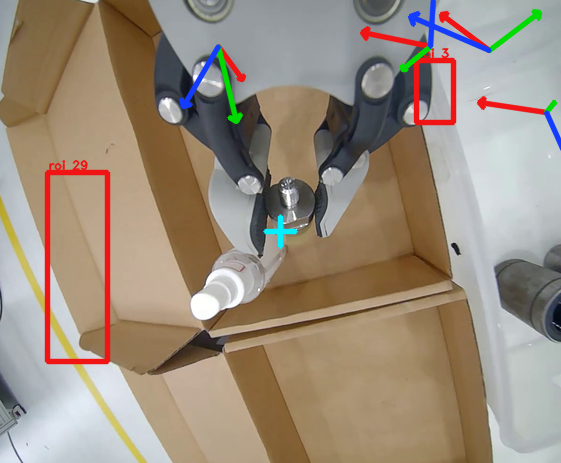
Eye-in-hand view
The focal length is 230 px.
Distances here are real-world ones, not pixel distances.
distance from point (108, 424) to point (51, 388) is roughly 21.1 in
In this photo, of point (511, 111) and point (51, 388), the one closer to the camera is point (511, 111).
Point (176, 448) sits 13.9 in from the camera.
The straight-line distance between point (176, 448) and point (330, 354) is 13.4 in.
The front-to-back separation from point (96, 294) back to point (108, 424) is 40.2 in.
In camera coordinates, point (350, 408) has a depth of 10.5 in.
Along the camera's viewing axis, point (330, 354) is 10.2 in out.
